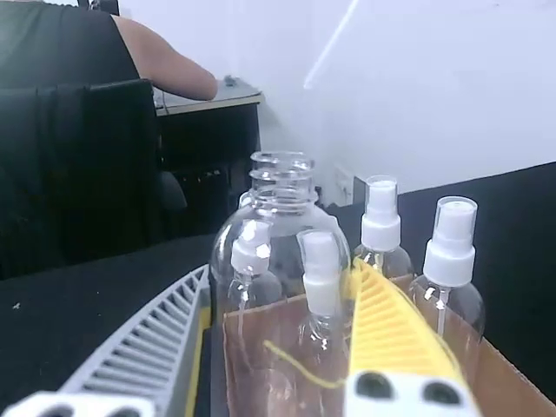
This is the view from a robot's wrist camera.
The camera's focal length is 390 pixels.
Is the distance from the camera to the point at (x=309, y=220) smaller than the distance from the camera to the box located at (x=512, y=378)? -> yes
